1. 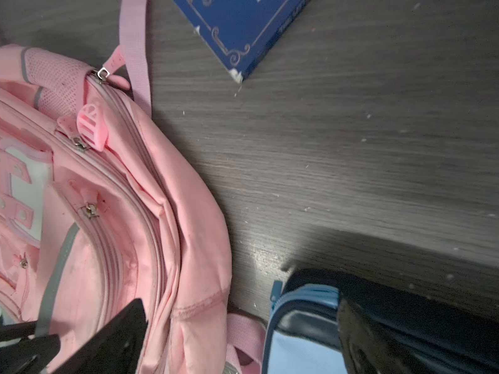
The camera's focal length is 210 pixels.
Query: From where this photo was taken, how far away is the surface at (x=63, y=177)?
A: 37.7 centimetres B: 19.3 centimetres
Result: B
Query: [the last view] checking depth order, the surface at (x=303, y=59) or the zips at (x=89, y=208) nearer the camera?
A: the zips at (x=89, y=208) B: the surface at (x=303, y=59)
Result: B
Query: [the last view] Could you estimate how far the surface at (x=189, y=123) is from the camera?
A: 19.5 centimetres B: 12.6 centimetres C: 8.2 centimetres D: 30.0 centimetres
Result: A
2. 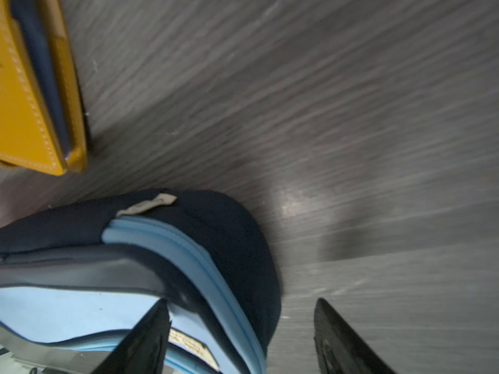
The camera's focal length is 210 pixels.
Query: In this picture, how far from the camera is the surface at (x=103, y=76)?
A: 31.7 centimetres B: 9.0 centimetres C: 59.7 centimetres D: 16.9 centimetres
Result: B
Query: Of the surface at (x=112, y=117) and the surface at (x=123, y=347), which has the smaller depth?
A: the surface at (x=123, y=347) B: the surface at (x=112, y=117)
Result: A
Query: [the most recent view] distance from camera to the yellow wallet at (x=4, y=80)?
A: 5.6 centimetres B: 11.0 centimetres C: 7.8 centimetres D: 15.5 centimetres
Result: C
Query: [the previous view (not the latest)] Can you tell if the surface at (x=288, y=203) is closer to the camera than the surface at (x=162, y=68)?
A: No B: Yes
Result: B
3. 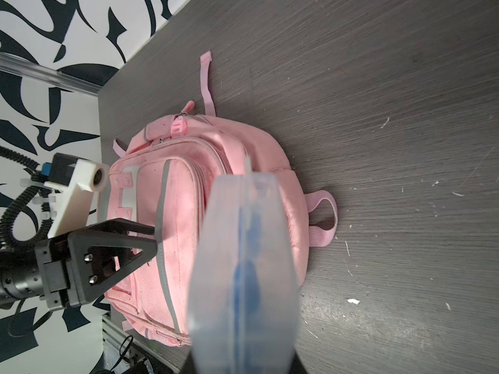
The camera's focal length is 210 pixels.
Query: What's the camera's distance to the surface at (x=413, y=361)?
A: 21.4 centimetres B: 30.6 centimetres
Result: A
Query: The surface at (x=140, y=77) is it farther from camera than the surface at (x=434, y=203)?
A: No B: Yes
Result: B
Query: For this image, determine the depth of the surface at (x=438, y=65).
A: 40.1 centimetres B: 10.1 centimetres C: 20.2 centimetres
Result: C
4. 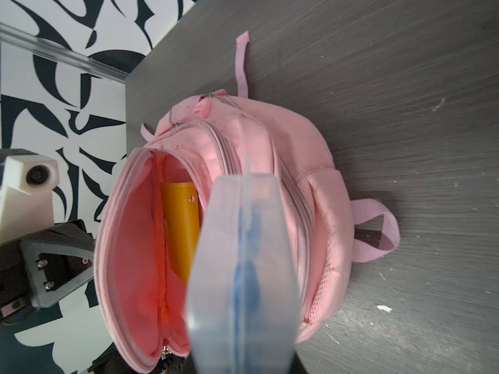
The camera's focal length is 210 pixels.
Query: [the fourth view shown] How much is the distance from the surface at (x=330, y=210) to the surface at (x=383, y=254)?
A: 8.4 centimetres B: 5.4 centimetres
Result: A
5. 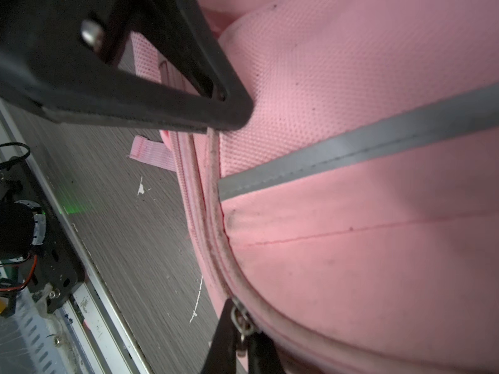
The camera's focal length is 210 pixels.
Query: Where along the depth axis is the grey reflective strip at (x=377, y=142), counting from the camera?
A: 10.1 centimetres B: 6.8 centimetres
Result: B
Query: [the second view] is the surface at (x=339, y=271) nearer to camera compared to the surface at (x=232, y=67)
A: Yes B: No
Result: B
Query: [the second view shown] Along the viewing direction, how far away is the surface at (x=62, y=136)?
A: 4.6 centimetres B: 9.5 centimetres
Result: B
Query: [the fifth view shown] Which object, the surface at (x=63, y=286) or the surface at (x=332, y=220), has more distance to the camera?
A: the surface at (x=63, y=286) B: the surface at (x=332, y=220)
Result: A
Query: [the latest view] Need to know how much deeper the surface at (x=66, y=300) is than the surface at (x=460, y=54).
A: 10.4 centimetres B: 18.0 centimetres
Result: B
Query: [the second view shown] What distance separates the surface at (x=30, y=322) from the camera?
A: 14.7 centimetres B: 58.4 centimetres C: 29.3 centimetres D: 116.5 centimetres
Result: A
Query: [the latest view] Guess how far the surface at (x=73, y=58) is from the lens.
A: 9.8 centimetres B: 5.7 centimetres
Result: B
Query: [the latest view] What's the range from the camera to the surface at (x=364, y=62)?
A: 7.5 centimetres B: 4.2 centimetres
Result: A
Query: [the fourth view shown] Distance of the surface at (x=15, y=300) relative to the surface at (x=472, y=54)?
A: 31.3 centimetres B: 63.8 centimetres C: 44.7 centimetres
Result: C
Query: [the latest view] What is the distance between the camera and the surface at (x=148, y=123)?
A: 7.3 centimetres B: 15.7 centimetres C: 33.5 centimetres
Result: A
